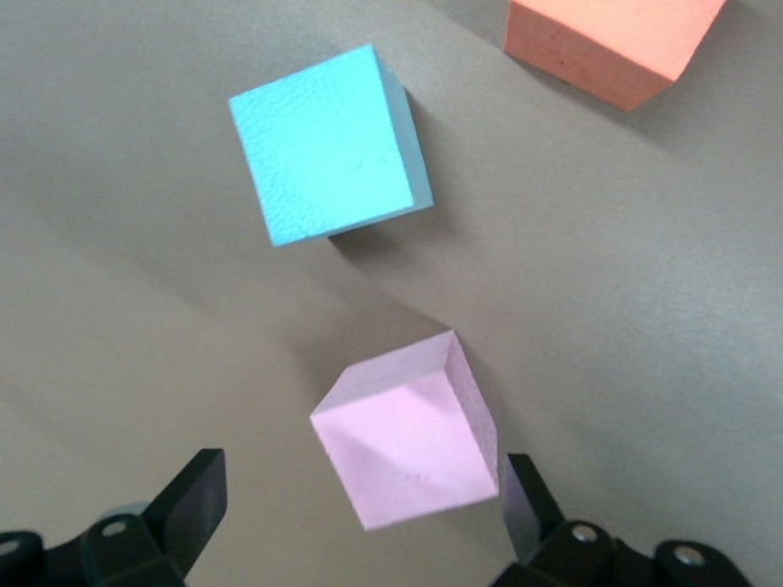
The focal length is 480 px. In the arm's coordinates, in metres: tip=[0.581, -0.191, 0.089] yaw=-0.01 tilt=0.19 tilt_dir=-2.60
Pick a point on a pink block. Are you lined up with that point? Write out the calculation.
Pink block: at (404, 424)
Spot straight below the gripper: (384, 432)
Error right in the picture ≈ 0.009 m
Error up in the picture ≈ 0.004 m
Picture right, in the arm's axes = (cos(yaw), sin(yaw)) = (cos(-0.01), sin(-0.01)) = (1.000, -0.010)
Picture up, in the arm's axes = (-sin(yaw), cos(yaw)) = (0.010, 1.000)
Move = error right · picture right + error up · picture up = 0.009 · (1.000, -0.010) + 0.004 · (0.010, 1.000) = (0.009, 0.004) m
New position = tip + move = (0.581, -0.191) + (0.009, 0.004) = (0.590, -0.187) m
Length of the move = √(0.009² + 0.004²) = 0.010 m
Lined up (within 0.02 m)? 0.010 < 0.02, so yes
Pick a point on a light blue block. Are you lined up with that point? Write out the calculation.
Light blue block: at (327, 133)
Spot straight below the gripper: (384, 432)
Error right in the picture ≈ -0.018 m
Error up in the picture ≈ 0.119 m
Picture right, in the arm's axes = (cos(yaw), sin(yaw)) = (cos(-0.01), sin(-0.01)) = (1.000, -0.010)
Picture up, in the arm's axes = (-sin(yaw), cos(yaw)) = (0.010, 1.000)
Move = error right · picture right + error up · picture up = -0.018 · (1.000, -0.010) + 0.119 · (0.010, 1.000) = (-0.017, 0.119) m
New position = tip + move = (0.581, -0.191) + (-0.017, 0.119) = (0.564, -0.072) m
Length of the move = √((-0.017)² + 0.119²) = 0.120 m
Lined up (within 0.02 m)? 0.120 ≥ 0.02, so no
